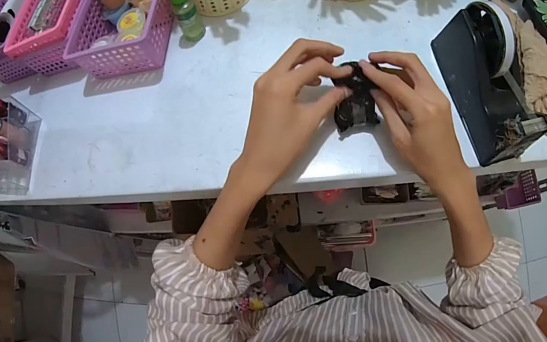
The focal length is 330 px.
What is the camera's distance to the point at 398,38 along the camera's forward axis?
0.339 m

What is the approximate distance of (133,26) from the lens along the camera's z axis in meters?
0.341

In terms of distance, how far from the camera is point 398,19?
1.135 feet

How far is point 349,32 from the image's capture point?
347 millimetres

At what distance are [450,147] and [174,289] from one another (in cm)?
28.4

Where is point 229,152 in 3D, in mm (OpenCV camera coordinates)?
(-44, -18, 327)

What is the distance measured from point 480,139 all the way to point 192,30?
343 mm

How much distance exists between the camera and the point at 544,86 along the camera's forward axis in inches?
10.83

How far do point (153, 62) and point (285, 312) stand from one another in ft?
1.476

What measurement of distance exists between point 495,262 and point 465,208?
3.19 inches

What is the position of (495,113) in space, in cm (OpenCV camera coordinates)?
(20.6, -5.5, 25.5)

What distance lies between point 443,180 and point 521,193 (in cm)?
64.9

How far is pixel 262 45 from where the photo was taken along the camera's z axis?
353mm

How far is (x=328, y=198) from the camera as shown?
742mm

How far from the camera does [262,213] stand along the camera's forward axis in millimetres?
620

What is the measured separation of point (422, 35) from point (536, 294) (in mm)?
1552

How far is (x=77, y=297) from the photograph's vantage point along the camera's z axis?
122.6 centimetres

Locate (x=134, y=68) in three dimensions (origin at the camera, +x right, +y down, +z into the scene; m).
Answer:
(-0.167, -0.115, 0.349)
